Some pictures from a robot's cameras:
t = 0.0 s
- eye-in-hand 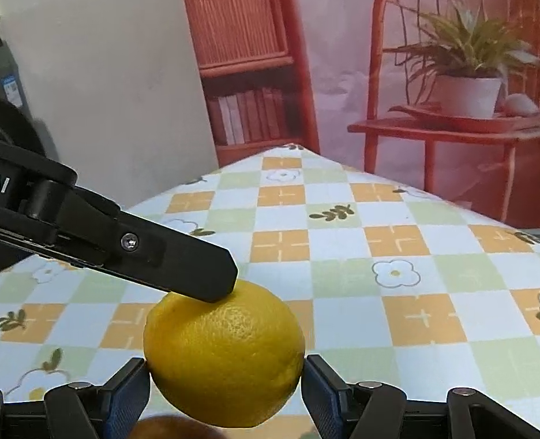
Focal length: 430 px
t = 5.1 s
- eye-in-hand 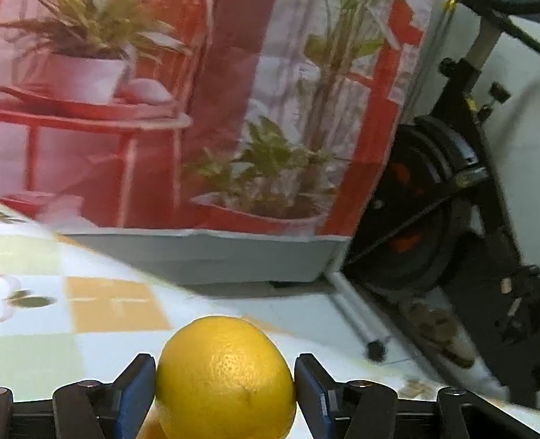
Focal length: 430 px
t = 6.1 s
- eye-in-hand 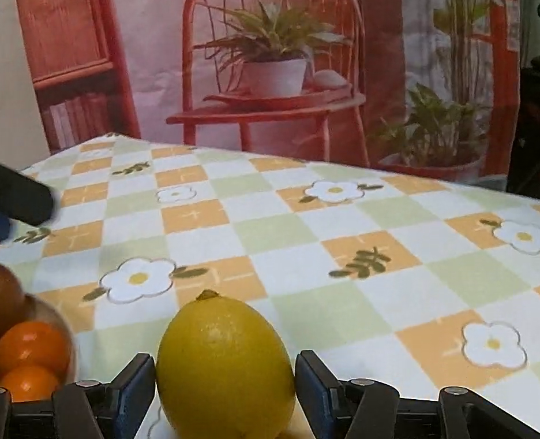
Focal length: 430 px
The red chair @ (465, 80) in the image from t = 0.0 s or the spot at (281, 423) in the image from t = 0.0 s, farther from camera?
The red chair @ (465, 80) in the image from t = 0.0 s
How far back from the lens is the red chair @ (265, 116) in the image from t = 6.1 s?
Approx. 37 in
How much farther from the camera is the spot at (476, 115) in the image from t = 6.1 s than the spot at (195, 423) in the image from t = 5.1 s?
37 in
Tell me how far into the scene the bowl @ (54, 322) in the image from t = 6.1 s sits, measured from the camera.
Approx. 8 in
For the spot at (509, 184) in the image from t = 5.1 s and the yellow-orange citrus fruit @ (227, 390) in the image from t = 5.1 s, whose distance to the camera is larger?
The spot at (509, 184) in the image from t = 5.1 s
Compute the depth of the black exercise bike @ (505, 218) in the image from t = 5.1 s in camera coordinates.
Approx. 33 in
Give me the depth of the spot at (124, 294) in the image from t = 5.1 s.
Approx. 9 in
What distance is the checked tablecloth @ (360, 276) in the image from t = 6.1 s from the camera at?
Approx. 11 in
